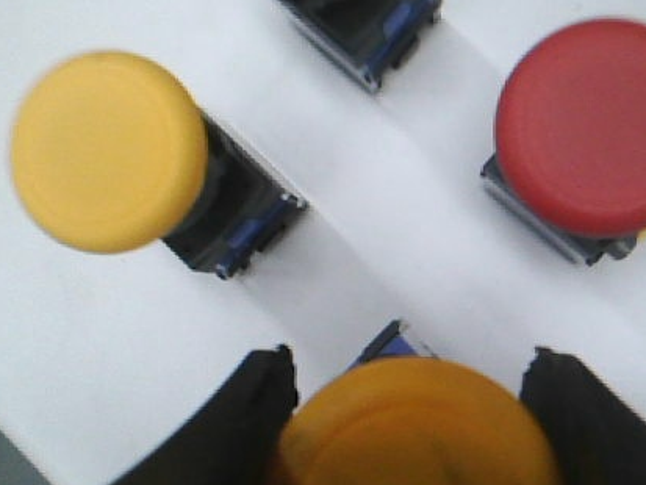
What gripper opening do I need for the yellow button seen at [107, 133] (millimeters)? -> 35 millimeters.
What's the range from the camera to the yellow button seen at [107, 133] (millimeters)? -> 141 millimeters.
